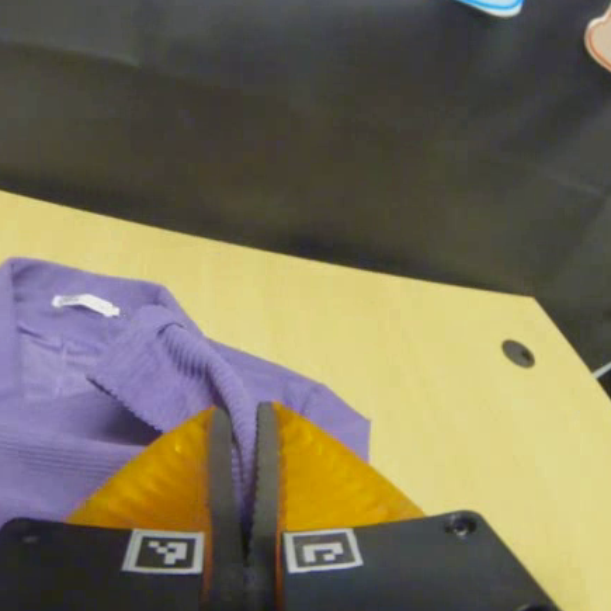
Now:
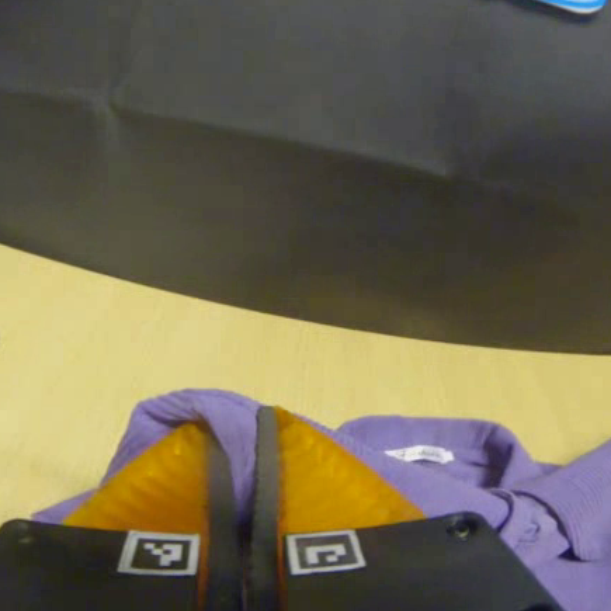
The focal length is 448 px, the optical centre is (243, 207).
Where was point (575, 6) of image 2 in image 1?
out of view
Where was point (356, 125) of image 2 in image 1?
[74, 35]
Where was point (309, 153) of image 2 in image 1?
[41, 58]
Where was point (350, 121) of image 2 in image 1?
[70, 32]
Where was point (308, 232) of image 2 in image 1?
[41, 122]
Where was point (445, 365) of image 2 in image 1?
[157, 242]
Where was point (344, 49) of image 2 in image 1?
out of view
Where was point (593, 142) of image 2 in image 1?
[283, 44]
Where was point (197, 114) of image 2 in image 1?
out of view
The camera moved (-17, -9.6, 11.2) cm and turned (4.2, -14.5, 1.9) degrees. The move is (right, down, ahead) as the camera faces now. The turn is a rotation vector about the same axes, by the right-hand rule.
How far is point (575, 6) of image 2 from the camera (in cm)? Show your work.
Match in image 1: out of view, so can't triangulate
Estimated depth ≈ 26.7 cm
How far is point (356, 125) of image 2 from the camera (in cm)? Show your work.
Match in image 1: (74, 35)
Lens distortion: too large to triangulate
Estimated depth ≈ 36.4 cm
